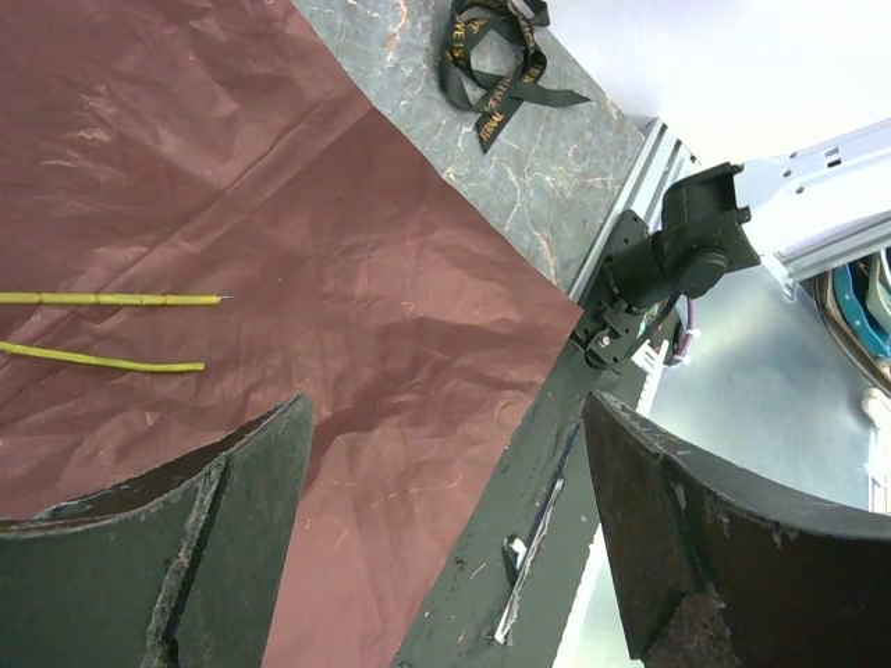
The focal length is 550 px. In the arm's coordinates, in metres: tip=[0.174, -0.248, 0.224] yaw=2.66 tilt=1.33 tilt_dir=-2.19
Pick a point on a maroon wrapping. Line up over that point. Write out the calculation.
Maroon wrapping: pixel (192, 149)
Where the gripper would land: (271, 495)
Offset right in the picture ≈ -0.083 m
Offset up in the picture ≈ 0.216 m
Picture right, in the arm's axes = (cos(yaw), sin(yaw)) = (cos(2.66), sin(2.66)) = (-0.886, 0.463)
Picture up, in the arm's axes = (-sin(yaw), cos(yaw)) = (-0.463, -0.886)
Move = offset right * picture right + offset up * picture up = -0.083 * (-0.886, 0.463) + 0.216 * (-0.463, -0.886) = (-0.026, -0.230) m
Target = tip + move = (0.174, -0.248) + (-0.026, -0.230) = (0.148, -0.478) m
Distance to move = sqrt((-0.026)^2 + (-0.230)^2) = 0.231 m
Lined up to begin with (within 0.02 m)? 0.231 >= 0.02, so no
